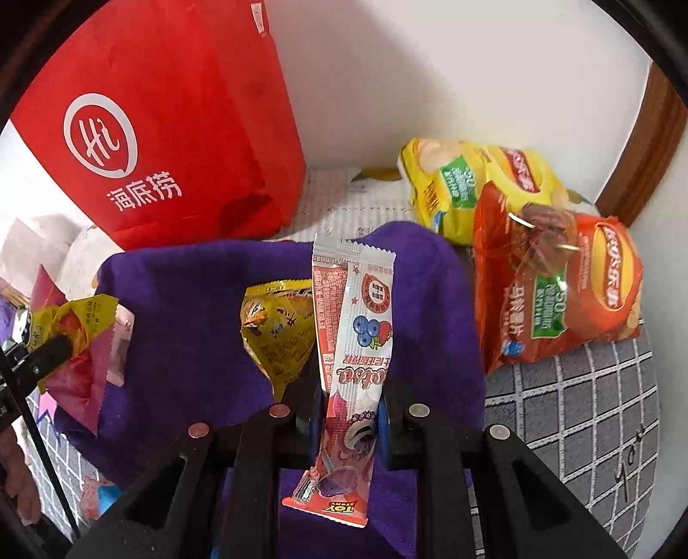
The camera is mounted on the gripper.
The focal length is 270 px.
Input: How far is point x=487, y=115 to point x=517, y=170 in millimetres?
Output: ~89 mm
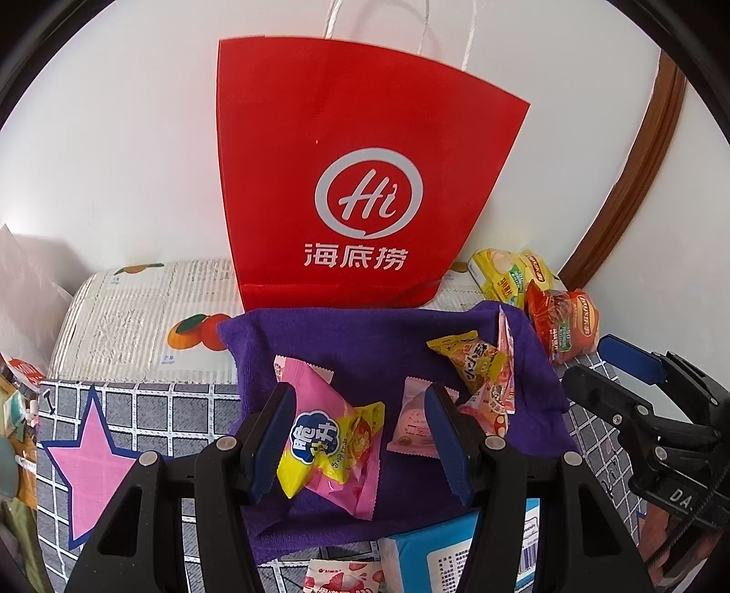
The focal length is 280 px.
Input: How far is point x=223, y=226 to point x=197, y=323 in millimetres?
Output: ~125 mm
